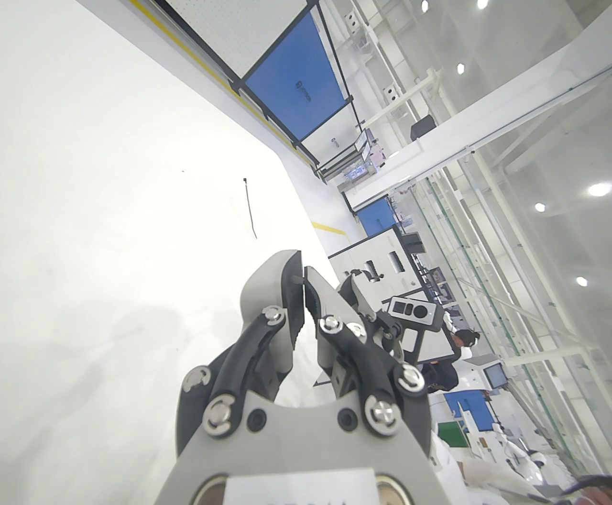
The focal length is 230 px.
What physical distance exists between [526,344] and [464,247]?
206.6cm

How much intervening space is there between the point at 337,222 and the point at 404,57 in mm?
3809

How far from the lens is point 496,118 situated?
2706mm

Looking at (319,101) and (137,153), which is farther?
(319,101)

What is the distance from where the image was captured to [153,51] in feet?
3.932

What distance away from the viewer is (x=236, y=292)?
0.285 meters

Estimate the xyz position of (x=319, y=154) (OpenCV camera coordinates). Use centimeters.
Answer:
(26.1, -178.2, 341.8)

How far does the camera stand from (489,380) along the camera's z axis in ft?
8.099

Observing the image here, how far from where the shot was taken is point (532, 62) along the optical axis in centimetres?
247.4

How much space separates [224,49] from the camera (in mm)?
1641

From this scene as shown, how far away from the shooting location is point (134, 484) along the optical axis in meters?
0.133

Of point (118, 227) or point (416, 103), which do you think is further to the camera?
point (416, 103)

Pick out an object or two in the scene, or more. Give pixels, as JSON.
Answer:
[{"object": "small dark stub", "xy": [299, 278]}]

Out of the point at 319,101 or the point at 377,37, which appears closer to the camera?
the point at 319,101

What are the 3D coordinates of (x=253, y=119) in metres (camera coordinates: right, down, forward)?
(-0.474, -1.411, 2.060)

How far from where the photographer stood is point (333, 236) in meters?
2.774

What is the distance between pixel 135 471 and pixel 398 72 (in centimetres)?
611.5

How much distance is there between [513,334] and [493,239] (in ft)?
6.111
